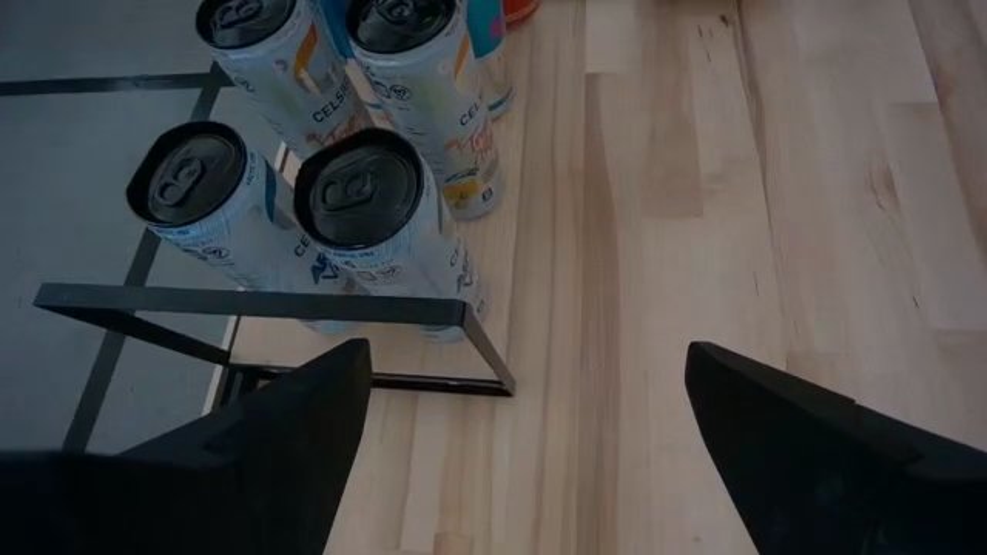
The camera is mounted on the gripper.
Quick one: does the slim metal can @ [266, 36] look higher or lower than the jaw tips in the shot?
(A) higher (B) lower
(A) higher
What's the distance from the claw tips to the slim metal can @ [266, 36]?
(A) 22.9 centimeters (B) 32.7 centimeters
(A) 22.9 centimeters
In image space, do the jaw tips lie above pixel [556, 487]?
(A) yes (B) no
(A) yes
